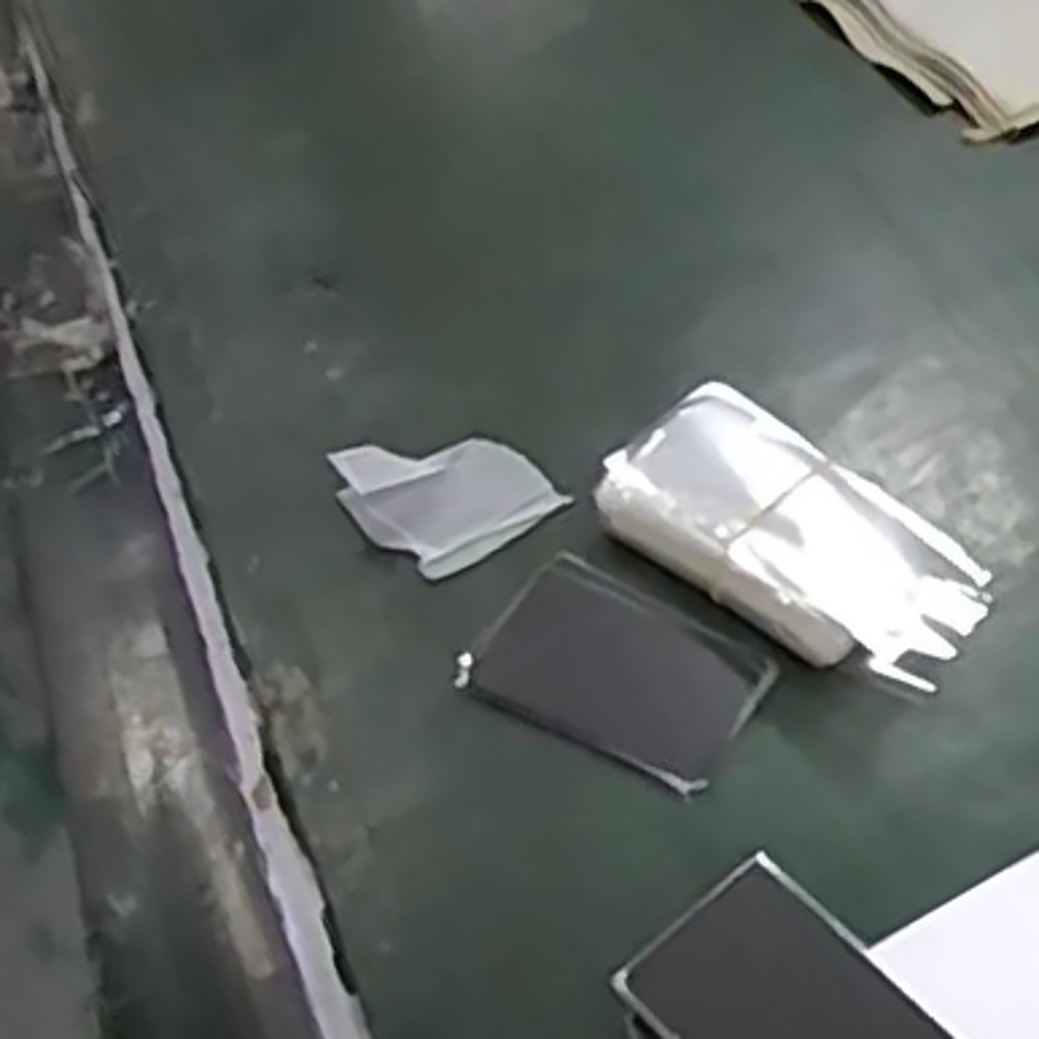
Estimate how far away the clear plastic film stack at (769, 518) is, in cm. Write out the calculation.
Endpoints: (632, 441), (956, 657)
Physical span: about 13.4 cm
Span in pixels = sqrt((956 - 632)^2 + (657 - 441)^2) = 389 px
Focal length: about 1570 px
Distance = focal length * physical span / span in pixels = 1570 * 13.4 / 389 = 54.1 cm
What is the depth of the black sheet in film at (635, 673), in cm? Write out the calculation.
Endpoints: (500, 614), (736, 737)
Physical span: about 8.8 cm
Span in pixels = sqrt((736 - 500)^2 + (737 - 614)^2) = 266 px
Distance = focal length * physical span / span in pixels = 1570 * 8.8 / 266 = 51.9 cm
